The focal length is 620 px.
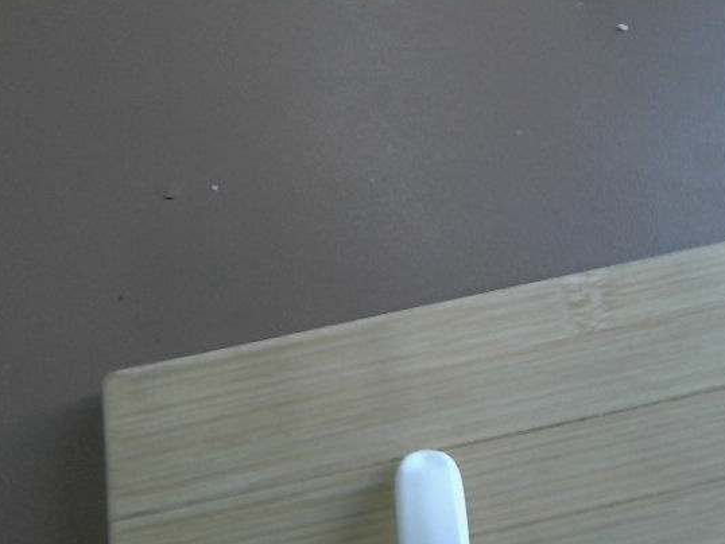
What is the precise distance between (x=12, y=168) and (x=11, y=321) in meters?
0.060

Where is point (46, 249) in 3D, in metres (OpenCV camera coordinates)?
(-0.110, -0.008, 0.219)

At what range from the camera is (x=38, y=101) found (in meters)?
0.242

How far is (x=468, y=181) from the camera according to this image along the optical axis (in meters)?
0.220

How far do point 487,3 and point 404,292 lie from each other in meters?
0.128

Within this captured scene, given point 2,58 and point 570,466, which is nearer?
point 570,466

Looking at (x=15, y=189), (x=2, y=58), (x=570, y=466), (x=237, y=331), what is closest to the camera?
(x=570, y=466)

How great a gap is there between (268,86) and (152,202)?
6.2 cm

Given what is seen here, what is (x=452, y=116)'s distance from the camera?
0.230m

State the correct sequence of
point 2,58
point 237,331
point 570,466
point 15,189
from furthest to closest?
point 2,58, point 15,189, point 237,331, point 570,466

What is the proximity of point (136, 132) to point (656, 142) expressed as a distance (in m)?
0.191

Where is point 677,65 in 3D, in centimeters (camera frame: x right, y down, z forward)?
(12.0, -7.9, 23.3)

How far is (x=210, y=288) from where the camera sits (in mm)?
211

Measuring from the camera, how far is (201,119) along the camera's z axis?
0.236m

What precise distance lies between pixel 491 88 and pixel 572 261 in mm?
75

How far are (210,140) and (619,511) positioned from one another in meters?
0.180

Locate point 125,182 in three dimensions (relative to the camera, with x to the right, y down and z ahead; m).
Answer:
(-0.085, -0.032, 0.227)

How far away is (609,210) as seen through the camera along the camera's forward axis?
0.212m

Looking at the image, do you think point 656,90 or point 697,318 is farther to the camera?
point 656,90

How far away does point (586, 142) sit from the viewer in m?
0.223

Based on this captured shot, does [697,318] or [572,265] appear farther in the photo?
[572,265]

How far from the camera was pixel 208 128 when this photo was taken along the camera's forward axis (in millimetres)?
234

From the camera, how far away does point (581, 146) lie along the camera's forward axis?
22.2 centimetres
